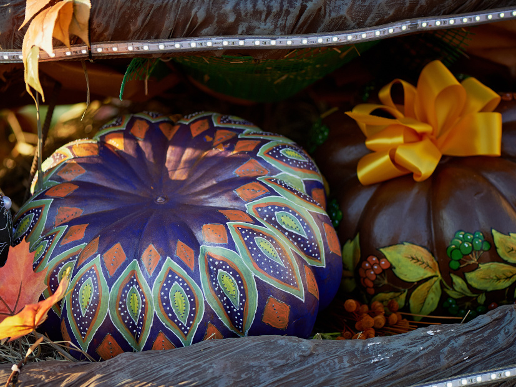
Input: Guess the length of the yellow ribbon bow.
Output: 17 cm.
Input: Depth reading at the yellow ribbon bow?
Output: 79 cm.
